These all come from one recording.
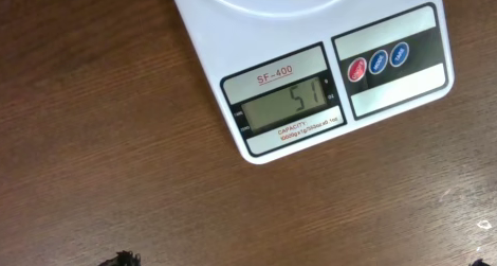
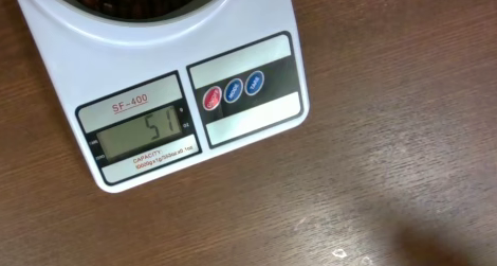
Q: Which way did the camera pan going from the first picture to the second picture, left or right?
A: Right.
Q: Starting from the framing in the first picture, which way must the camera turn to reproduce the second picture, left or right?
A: Right.
